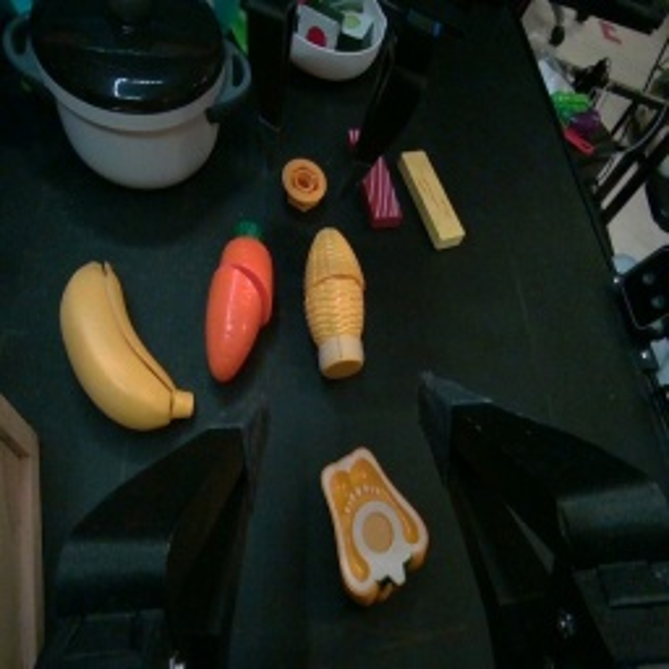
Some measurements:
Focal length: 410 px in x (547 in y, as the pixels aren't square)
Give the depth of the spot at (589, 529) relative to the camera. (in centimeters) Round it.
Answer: 7 cm
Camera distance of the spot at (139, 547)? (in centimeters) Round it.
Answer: 7 cm
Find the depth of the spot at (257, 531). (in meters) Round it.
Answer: 0.21 m
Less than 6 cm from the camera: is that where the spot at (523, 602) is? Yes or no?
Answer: no
